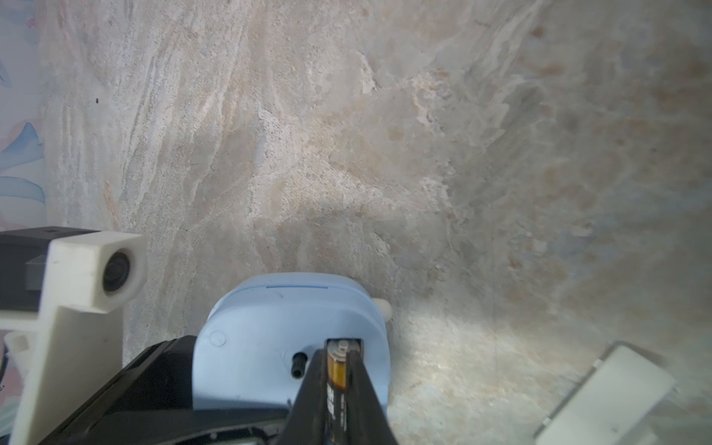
<question>How much distance lies between the spot at (x=521, y=83) and the spot at (x=523, y=27), point to point in mm? A rough figure will do.</question>
<answer>23 mm</answer>
<question>Kindly provide the distance between the spot at (x=609, y=173) and the spot at (x=167, y=364).
(A) 510 mm
(B) 240 mm</question>
<answer>B</answer>
<question>please estimate depth for the spot at (x=198, y=22)
(A) 209 mm
(B) 323 mm
(C) 497 mm</question>
<answer>A</answer>
<question>Tell me the distance from the viewpoint to the spot at (x=521, y=83).
(A) 116 mm
(B) 65 mm</question>
<answer>A</answer>
<question>For this photo, is the spot at (x=523, y=27) or the spot at (x=134, y=350) closer to the camera?
(A) the spot at (x=134, y=350)
(B) the spot at (x=523, y=27)</question>
<answer>B</answer>
<question>In terms of distance to the camera, which is greater: the spot at (x=167, y=364) or the spot at (x=503, y=384)?
(A) the spot at (x=503, y=384)
(B) the spot at (x=167, y=364)</question>
<answer>B</answer>
